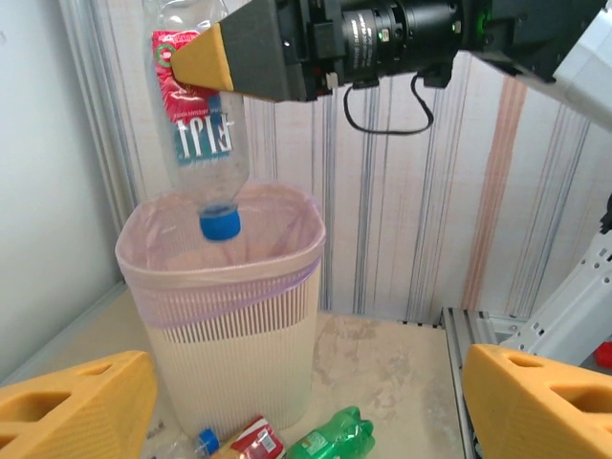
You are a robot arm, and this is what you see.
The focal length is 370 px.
Suppose scene points in front of the lens get negative z values. Which object's z is the maximum of the two, the green bottle at (x=342, y=439) or the blue cap at (x=220, y=220)?
The blue cap
Plotting raw top-origin pixel (x, y) centers on a standard y-up chart, which point sits nearer the chart's bottom, the blue cap at (x=220, y=220) or the green bottle at (x=342, y=439)?
The blue cap
Suppose the green bottle at (x=342, y=439) stays put and the blue cap at (x=220, y=220) gets nudged away from it. Seen from the camera, does the blue cap at (x=220, y=220) slide right or left?
Left
Which is horizontally closer to the right edge of the image, the green bottle at (x=342, y=439) or the blue cap at (x=220, y=220)?
The green bottle
